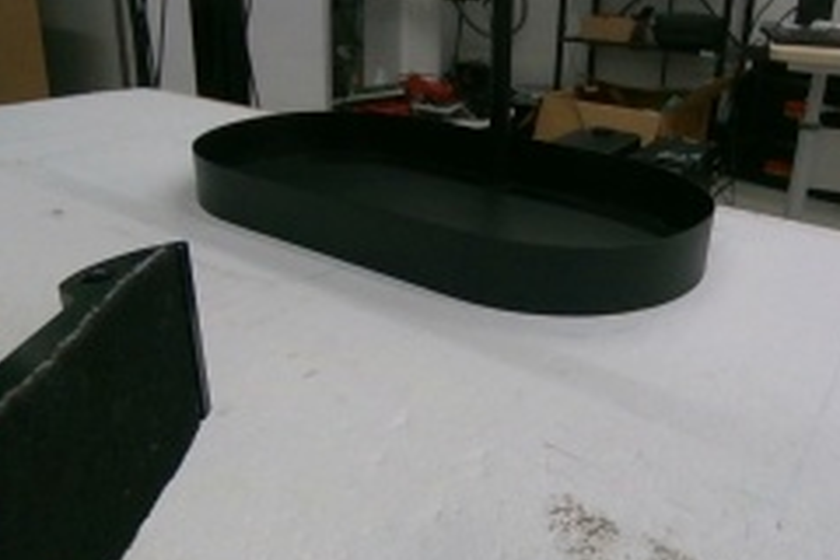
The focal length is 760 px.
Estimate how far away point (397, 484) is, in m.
0.203
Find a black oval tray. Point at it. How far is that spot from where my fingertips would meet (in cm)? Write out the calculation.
Where the fingertips would meet: pixel (539, 285), depth ≈ 11.2 cm
Black oval tray: pixel (533, 253), depth ≈ 29.5 cm
Ahead = object depth - fingertip depth = 29.5 - 11.2 = 18.3 cm
Right of the fingertips ≈ 1.2 cm
Down from the fingertips ≈ -0.1 cm
Total distance = sqrt(ahead^2 + right^2 + down^2) = sqrt(18.3^2 + 1.2^2 + (-0.1)^2) = 18.3 cm
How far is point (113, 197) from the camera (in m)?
0.423
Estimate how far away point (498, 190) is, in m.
0.455
